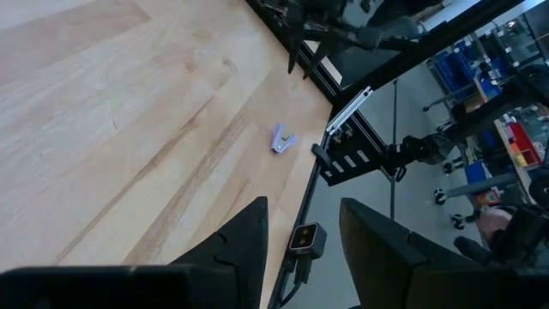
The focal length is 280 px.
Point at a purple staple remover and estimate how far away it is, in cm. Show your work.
Location: (280, 142)
Edges: (273, 130), (287, 147)
Apparent span = √((287 − 273)² + (147 − 130)²) = 22 px
Physical span ≈ 4.1 cm
Depth = focal length × physical span ÷ apparent span = 280 × 4.1 ÷ 22 = 52.2 cm
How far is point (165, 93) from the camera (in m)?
0.38
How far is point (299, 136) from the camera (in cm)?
57.0
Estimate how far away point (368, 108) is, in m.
3.26
